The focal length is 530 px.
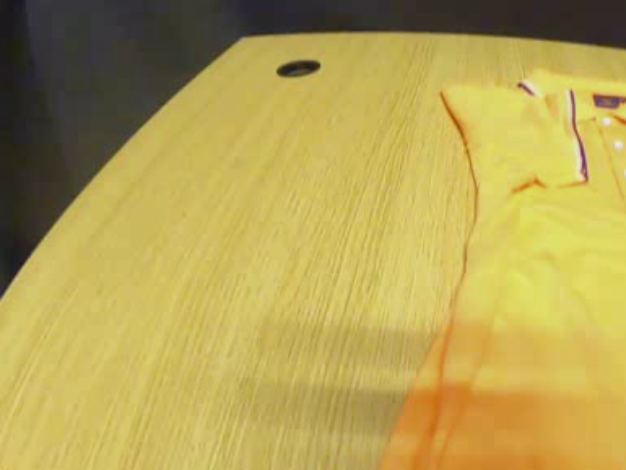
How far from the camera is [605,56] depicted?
592mm

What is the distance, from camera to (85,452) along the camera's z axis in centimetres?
27.3

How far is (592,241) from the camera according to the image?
0.318 m

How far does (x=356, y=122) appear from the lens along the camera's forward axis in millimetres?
502

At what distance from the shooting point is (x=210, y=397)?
28.9 cm

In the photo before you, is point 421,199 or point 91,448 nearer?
point 91,448

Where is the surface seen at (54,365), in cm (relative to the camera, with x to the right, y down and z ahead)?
(-19.3, 9.6, 33.1)

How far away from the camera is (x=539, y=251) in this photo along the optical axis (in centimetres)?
32.1

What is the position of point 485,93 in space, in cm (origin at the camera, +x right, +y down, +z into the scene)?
(16.7, -16.8, 49.3)

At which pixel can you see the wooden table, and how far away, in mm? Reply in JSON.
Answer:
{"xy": [173, 293], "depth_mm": 362}

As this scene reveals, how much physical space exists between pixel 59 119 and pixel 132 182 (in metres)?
0.454

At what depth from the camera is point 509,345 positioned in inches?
10.68

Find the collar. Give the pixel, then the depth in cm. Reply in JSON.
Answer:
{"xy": [625, 111], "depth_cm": 44.4}

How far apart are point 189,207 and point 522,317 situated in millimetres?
290

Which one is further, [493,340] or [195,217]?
[195,217]

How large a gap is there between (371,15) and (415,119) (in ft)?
0.911

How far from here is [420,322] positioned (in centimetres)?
30.3

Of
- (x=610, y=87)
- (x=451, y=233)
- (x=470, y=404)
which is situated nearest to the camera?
(x=470, y=404)

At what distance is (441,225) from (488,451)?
19.4 centimetres
